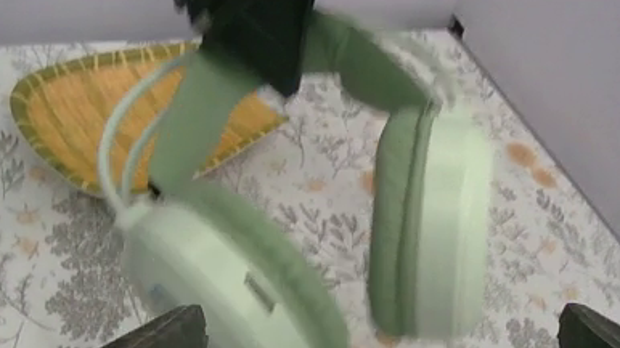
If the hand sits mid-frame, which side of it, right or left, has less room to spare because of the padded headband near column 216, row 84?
left
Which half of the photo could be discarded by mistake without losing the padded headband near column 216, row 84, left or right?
right
